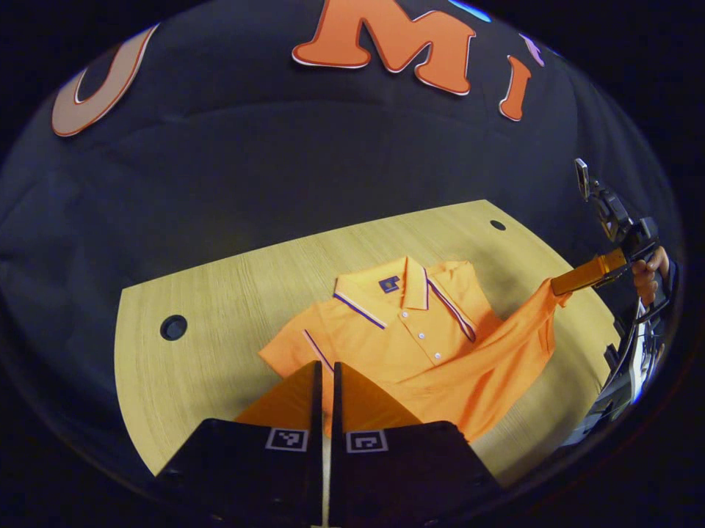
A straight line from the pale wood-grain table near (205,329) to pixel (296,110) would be 41 centimeters long.
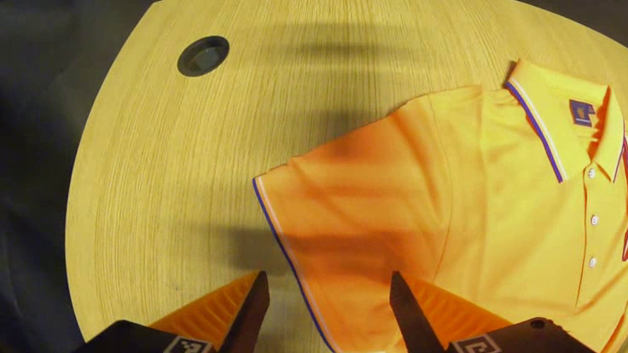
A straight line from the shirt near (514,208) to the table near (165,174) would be 28 centimeters long.
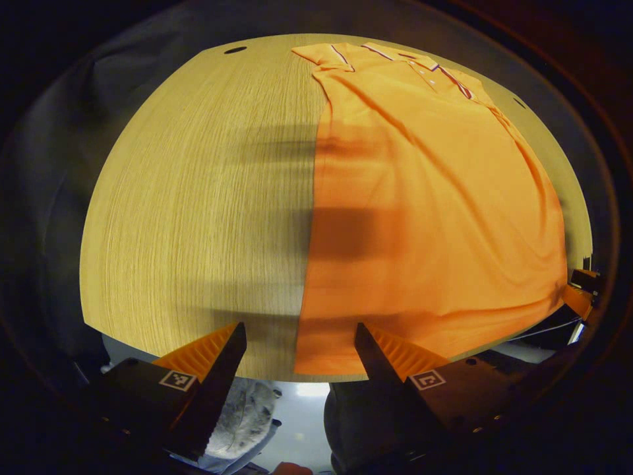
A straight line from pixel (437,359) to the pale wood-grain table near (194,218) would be 20 centimeters long.
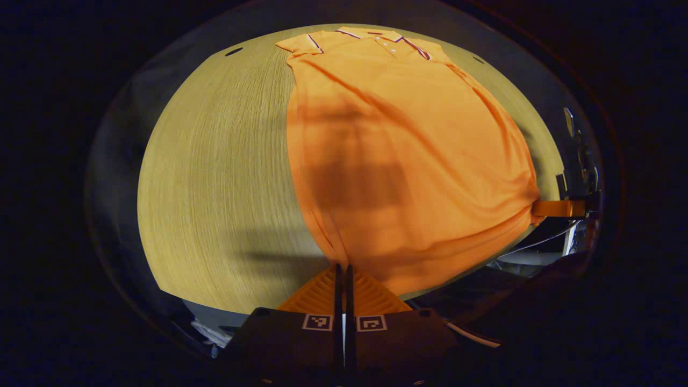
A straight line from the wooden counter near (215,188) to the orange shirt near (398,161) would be 19 centimeters long.
